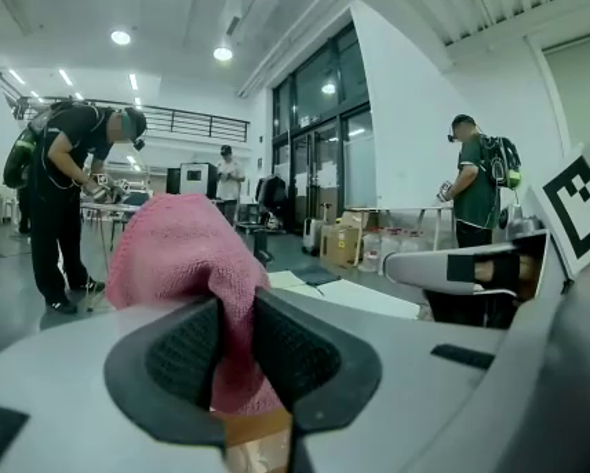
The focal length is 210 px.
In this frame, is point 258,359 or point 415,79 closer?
point 258,359

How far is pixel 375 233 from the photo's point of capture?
2.706 metres

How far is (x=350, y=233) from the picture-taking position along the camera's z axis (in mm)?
2797

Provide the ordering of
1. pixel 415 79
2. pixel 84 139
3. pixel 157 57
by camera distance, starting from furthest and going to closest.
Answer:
pixel 157 57 > pixel 415 79 > pixel 84 139

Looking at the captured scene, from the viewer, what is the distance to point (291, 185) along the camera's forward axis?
5.036m

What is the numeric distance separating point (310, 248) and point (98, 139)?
2.938m

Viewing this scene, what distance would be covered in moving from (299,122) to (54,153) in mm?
5032

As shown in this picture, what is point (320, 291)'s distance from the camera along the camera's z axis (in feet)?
2.255

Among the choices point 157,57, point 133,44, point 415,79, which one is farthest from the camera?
point 157,57

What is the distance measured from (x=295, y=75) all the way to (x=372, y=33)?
8.856ft

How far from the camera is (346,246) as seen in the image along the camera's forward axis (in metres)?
2.786

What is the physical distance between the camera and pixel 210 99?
16.490 ft

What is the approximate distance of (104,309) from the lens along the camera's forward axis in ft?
3.243

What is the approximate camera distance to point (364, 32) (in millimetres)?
2638

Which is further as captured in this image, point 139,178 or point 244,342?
point 139,178

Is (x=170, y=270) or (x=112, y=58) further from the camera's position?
(x=112, y=58)

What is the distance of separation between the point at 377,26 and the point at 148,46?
527.7 centimetres

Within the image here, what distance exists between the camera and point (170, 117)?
172.61 inches

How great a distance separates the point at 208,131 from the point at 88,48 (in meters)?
4.148

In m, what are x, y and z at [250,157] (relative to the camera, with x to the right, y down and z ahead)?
(-1.317, -2.410, 6.026)

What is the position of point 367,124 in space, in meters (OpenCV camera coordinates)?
(1.377, -1.888, 3.436)

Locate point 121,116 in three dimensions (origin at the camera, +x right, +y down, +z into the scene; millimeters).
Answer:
(-983, -674, 799)

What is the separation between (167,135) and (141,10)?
128.65 inches
